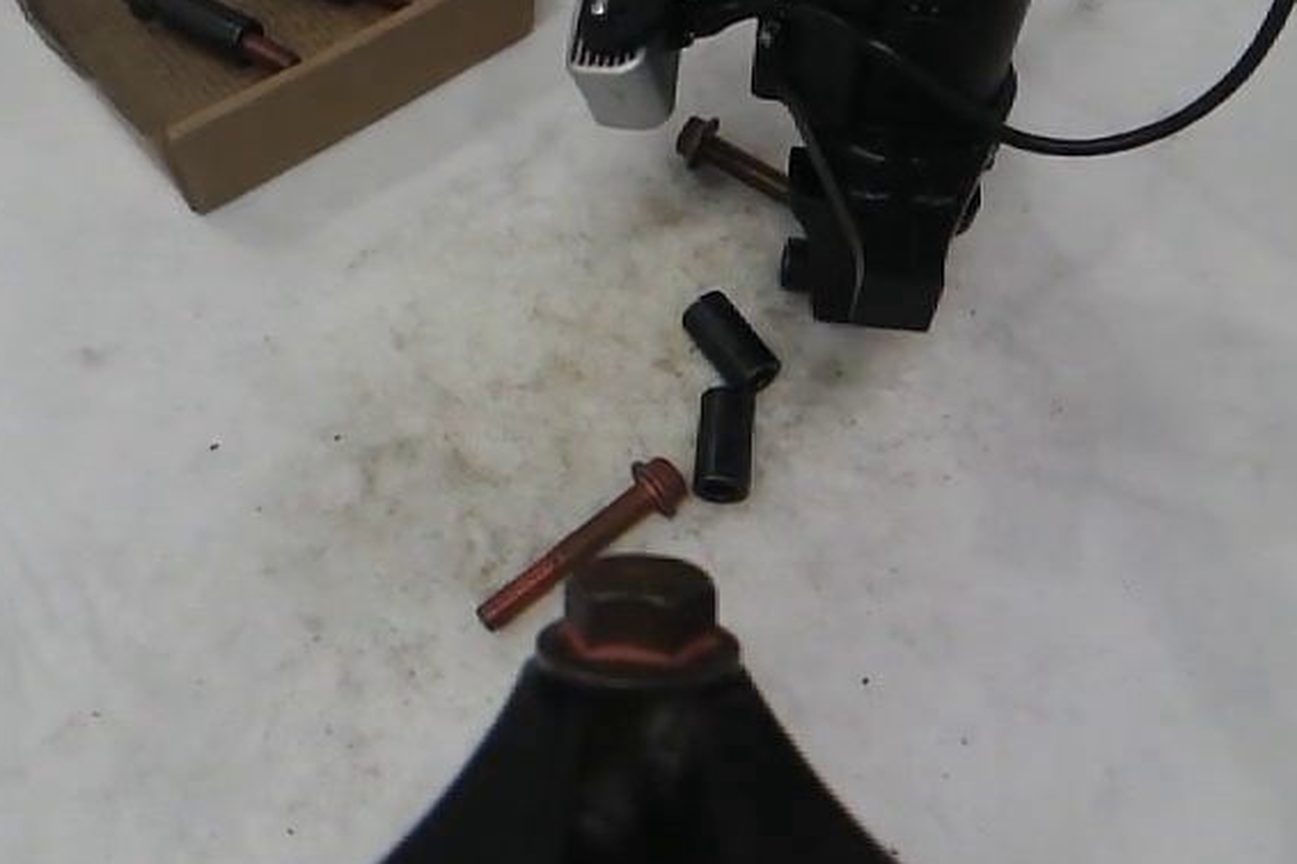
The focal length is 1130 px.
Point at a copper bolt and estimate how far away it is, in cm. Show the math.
Location: (658, 491)
Endpoints: (501, 629), (677, 468)
Span in pixels = sqrt((677 - 501)**2 + (629 - 468)**2) = 239 px
Real span ~ 7.2 cm
Distance from the camera = focal length * real span / span in pixels = 1130 * 7.2 / 239 = 34.0 cm
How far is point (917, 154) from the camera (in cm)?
30.9
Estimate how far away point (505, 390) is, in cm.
37.5
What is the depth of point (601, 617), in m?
0.105
